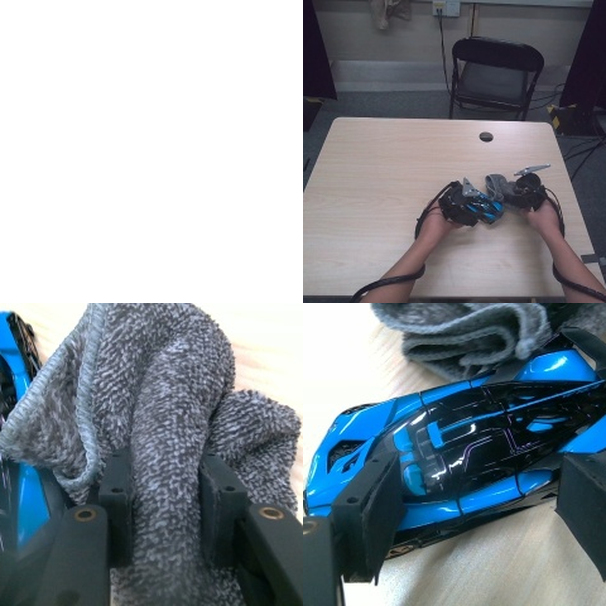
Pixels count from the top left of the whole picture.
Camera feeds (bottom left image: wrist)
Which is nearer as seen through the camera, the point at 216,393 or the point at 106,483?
the point at 106,483

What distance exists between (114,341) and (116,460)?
0.040 metres

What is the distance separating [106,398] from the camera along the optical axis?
0.090 meters

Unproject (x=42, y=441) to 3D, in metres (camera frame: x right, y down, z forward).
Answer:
(-0.033, -0.004, 0.080)

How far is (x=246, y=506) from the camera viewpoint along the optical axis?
0.237ft

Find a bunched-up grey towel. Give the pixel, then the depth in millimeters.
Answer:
(160,417), 87 millimeters

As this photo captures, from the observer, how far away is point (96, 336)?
91 millimetres

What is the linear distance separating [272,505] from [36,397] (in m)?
0.072

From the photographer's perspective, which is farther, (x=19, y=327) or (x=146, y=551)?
(x=19, y=327)

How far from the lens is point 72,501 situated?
9.0 centimetres

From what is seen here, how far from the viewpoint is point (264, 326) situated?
0.510 ft

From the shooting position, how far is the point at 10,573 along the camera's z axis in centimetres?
5.3

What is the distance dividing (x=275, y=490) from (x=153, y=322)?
71mm

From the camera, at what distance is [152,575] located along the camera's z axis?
7.3 centimetres

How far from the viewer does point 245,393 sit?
101 mm

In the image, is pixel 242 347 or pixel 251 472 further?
pixel 242 347

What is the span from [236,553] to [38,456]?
0.062m

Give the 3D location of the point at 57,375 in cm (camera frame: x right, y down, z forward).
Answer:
(-3.0, -2.5, 8.7)
